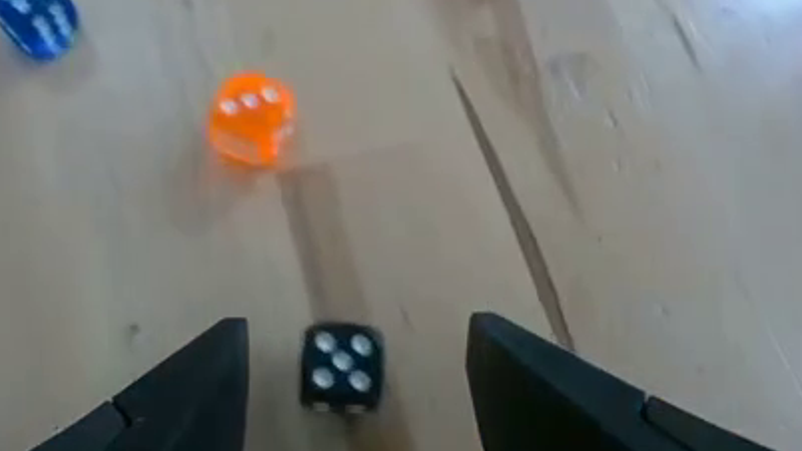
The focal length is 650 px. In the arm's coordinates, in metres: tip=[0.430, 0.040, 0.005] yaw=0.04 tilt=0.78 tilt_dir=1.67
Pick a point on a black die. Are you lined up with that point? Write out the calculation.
Black die: at (340, 368)
Spot straight below the gripper: (370, 355)
Error right in the picture ≈ -0.005 m
Error up in the picture ≈ -0.002 m
Picture right, in the arm's axes = (cos(yaw), sin(yaw)) = (cos(0.04), sin(0.04)) = (0.999, 0.040)
Picture up, in the arm's axes = (-sin(yaw), cos(yaw)) = (-0.040, 0.999)
Move = error right × picture right + error up × picture up = -0.005 × (0.999, 0.040) + (-0.002) × (-0.040, 0.999) = (-0.005, -0.002) m
Goal = tip + move = (0.430, 0.040) + (-0.005, -0.002) = (0.425, 0.038) m
Distance to move = √((-0.005)² + (-0.002)²) = 0.005 m
Lined up (within 0.02 m)? 0.005 < 0.02, so yes
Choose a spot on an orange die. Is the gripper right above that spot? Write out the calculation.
Orange die: at (250, 118)
Spot straight below the gripper: (370, 355)
Error right in the picture ≈ -0.022 m
Error up in the picture ≈ 0.047 m
Picture right, in the arm's axes = (cos(yaw), sin(yaw)) = (cos(0.04), sin(0.04)) = (0.999, 0.040)
Picture up, in the arm's axes = (-sin(yaw), cos(yaw)) = (-0.040, 0.999)
Move = error right × picture right + error up × picture up = -0.022 × (0.999, 0.040) + 0.047 × (-0.040, 0.999) = (-0.024, 0.046) m
Goal = tip + move = (0.430, 0.040) + (-0.024, 0.046) = (0.406, 0.086) m
Distance to move = √((-0.024)² + 0.046²) = 0.052 m
Lined up (within 0.02 m)? 0.052 ≥ 0.02, so no
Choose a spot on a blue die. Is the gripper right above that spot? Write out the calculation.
Blue die: at (32, 8)
Spot straight below the gripper: (370, 355)
Error right in the picture ≈ -0.069 m
Error up in the picture ≈ 0.074 m
Picture right, in the arm's axes = (cos(yaw), sin(yaw)) = (cos(0.04), sin(0.04)) = (0.999, 0.040)
Picture up, in the arm's axes = (-sin(yaw), cos(yaw)) = (-0.040, 0.999)
Move = error right × picture right + error up × picture up = -0.069 × (0.999, 0.040) + 0.074 × (-0.040, 0.999) = (-0.072, 0.071) m
Goal = tip + move = (0.430, 0.040) + (-0.072, 0.071) = (0.358, 0.111) m
Distance to move = √((-0.072)² + 0.071²) = 0.101 m
Lined up (within 0.02 m)? 0.101 ≥ 0.02, so no
